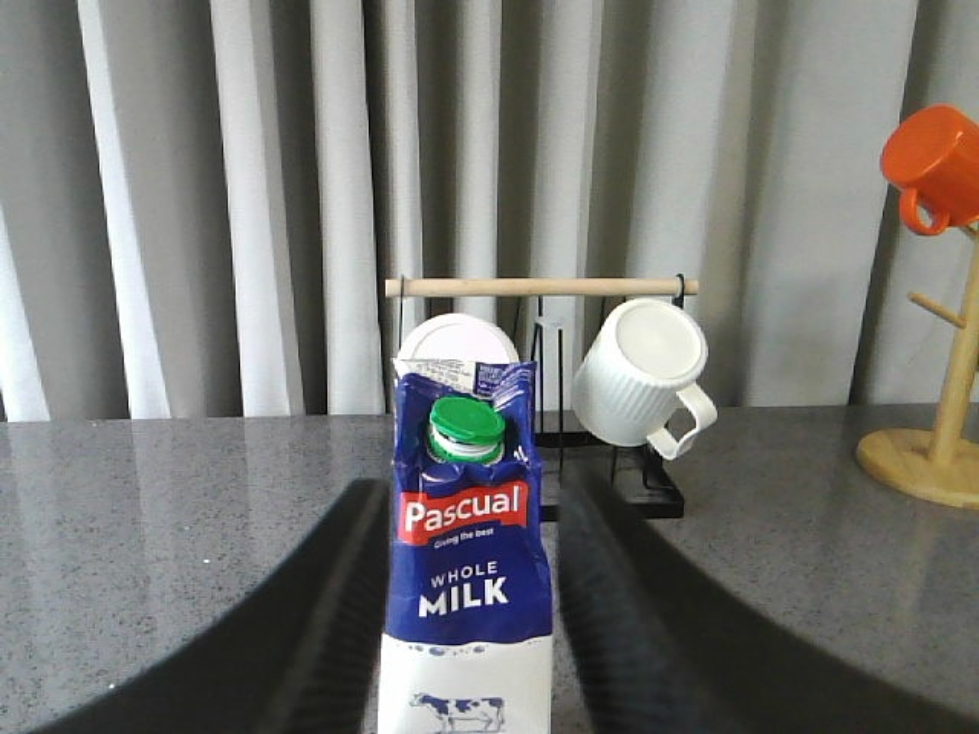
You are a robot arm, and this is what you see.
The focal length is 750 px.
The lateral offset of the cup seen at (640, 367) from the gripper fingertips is 111 millimeters to the right.
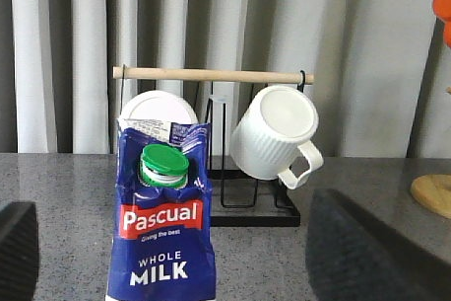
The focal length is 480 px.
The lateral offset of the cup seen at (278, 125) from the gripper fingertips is 110 millimeters to the right.
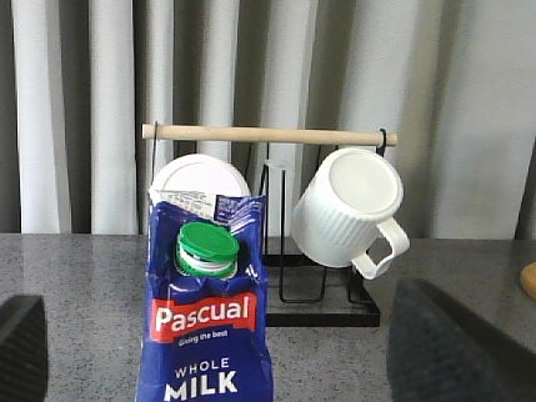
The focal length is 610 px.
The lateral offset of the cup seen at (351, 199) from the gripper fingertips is 110 millimeters to the right.
